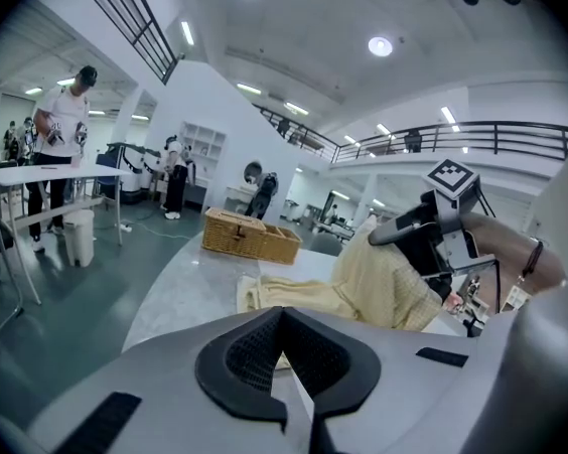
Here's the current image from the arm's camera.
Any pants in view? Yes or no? yes
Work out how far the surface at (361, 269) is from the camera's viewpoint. 0.24m
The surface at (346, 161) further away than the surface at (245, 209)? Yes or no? yes
